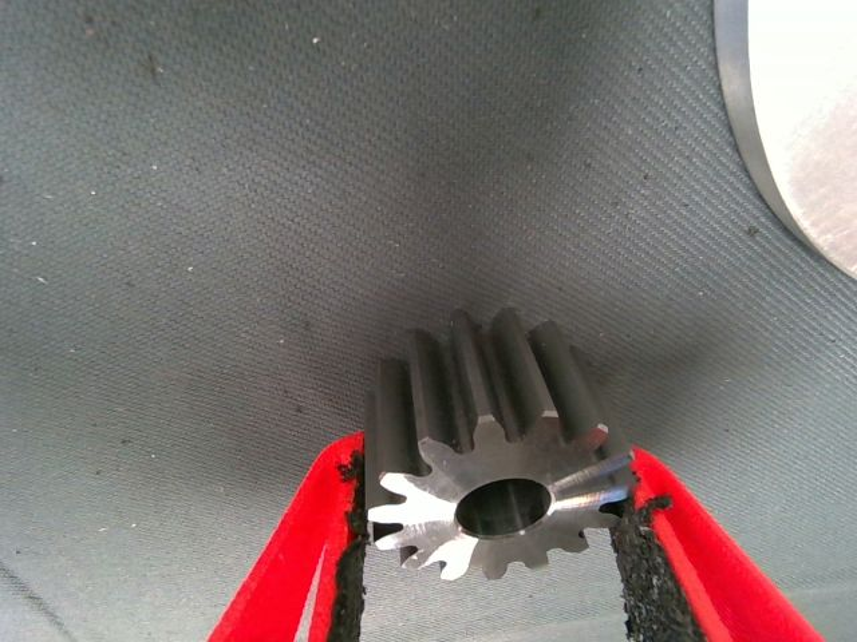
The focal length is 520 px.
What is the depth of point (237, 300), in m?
0.08
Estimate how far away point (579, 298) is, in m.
0.09
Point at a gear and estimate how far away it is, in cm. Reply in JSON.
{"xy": [489, 435], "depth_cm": 7.0}
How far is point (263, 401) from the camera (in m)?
0.10
